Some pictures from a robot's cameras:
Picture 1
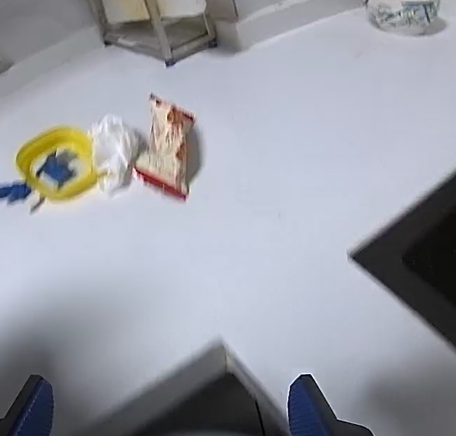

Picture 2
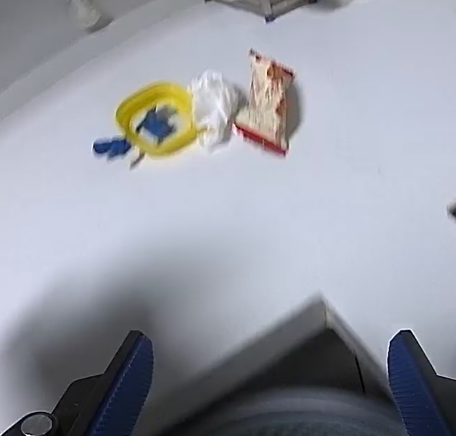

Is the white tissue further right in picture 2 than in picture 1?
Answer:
yes
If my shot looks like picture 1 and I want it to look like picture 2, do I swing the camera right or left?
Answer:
left
